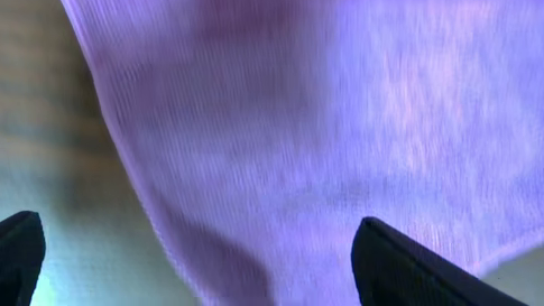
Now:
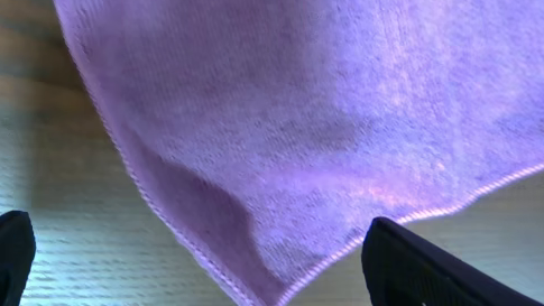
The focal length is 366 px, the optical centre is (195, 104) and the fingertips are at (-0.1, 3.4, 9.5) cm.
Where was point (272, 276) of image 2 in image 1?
out of view
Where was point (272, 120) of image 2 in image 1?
[289, 183]
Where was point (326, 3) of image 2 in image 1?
[338, 70]
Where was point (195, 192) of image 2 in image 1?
[218, 252]
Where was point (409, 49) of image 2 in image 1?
[421, 114]
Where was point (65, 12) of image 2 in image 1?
[102, 88]
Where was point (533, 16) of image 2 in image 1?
[543, 77]
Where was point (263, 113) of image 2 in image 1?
[280, 177]
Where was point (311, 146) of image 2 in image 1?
[327, 207]
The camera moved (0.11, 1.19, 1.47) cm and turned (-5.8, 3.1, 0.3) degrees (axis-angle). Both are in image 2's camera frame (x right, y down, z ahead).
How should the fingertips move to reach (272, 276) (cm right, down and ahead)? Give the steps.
Same point in image 1: out of view, so can't triangulate
Depth by eye ~ 16.5 cm
Right of the camera = (x - centre x) * depth / focal length = (272 - 195) * 16.5 / 366 = 3.5 cm
Down from the camera = (y - centre y) * depth / focal length = (276 - 104) * 16.5 / 366 = 7.8 cm
From the fingertips = (right, down, depth) - fingertips = (3.5, 7.8, 16.5) - (-0.1, 3.4, 9.5) = (3.6, 4.4, 7.0) cm
Is that point where the fingertips would close? no
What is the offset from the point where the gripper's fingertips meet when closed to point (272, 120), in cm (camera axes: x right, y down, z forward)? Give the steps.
Same point in image 1: (289, 183)
Lens distortion: small
With the camera's turn undone = (289, 183) rotated by (5.8, -3.1, -0.3) degrees = (267, 144)
Disparity in y = 144 - 120 = 24 px
Pixels from centre = 144 - 104 = 40 px
Depth = (focal length * move down - pixels from centre * move ahead) / disparity = (366 * 1.19 - 40 * 1.47) / 24 = (435.54 - 58.8) / 24 = 376.74 / 24 = 15.7 cm
Right of the camera = (x - centre x) * depth / focal length = (272 - 195) * 15.7 / 366 = 3.3 cm
Down from the camera = (y - centre y) * depth / focal length = (120 - 104) * 15.7 / 366 = 0.7 cm
From the fingertips = (right, down, depth) - fingertips = (3.3, 0.7, 15.7) - (-0.1, 3.4, 9.5) = (3.4, -2.7, 6.2) cm
Is that point where the fingertips would close? no
